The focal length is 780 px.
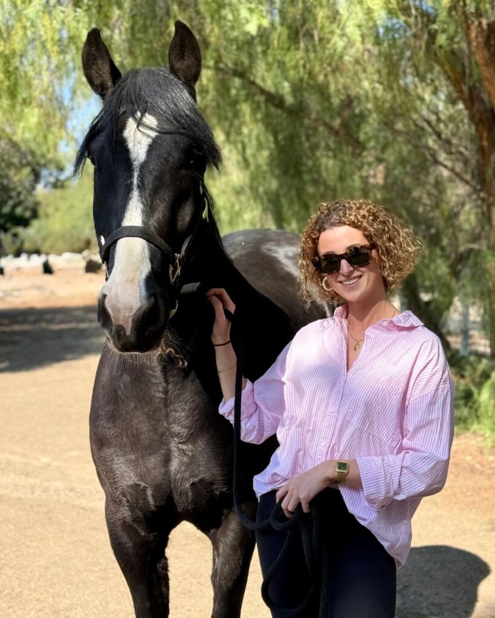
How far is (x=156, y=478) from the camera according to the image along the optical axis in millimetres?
2305

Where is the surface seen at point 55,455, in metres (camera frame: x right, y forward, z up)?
(-1.55, 6.26, -1.18)

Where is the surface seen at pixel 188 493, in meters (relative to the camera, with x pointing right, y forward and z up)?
(-0.18, 2.32, -0.55)

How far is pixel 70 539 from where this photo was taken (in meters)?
4.50

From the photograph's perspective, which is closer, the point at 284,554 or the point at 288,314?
the point at 284,554

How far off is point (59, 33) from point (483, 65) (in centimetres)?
301

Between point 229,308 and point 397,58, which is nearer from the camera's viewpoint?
point 229,308

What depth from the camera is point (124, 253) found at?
6.04 feet

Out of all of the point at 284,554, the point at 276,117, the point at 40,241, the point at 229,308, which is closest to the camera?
the point at 284,554

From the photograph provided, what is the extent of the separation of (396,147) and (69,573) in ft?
17.8

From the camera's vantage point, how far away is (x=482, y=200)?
287 inches

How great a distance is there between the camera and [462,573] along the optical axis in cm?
398

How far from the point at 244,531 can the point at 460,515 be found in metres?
2.89

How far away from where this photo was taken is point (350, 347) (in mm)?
2051

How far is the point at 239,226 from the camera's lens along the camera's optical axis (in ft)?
28.0

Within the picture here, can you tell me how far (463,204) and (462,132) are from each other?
730 mm

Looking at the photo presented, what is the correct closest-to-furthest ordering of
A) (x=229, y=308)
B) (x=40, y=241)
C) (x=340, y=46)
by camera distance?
(x=229, y=308)
(x=340, y=46)
(x=40, y=241)

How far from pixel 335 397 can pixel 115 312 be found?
593mm

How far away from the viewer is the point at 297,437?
2016mm

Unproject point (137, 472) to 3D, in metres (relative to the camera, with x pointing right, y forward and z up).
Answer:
(-0.33, 2.32, -0.49)

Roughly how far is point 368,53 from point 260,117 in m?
1.58

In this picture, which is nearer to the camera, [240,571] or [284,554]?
[284,554]

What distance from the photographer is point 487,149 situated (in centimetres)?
696
